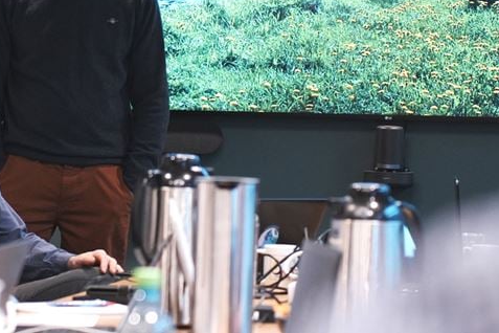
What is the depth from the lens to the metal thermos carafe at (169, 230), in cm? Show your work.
Edges: (197, 155), (176, 326)
Real span across the line of sight ~ 35.6 cm
Span in pixels = sqrt((197 - 176)**2 + (326 - 155)**2) = 172 px
Focal length ~ 1480 px
Depth = focal length * real span / span in pixels = 1480 * 35.6 / 172 = 306.3 cm
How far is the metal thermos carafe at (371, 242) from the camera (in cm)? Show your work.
Edges: (353, 182), (364, 311)
Real span across the line of sight ~ 25.4 cm
Span in pixels = sqrt((364 - 353)**2 + (311 - 182)**2) = 129 px
Depth = focal length * real span / span in pixels = 1480 * 25.4 / 129 = 291.4 cm
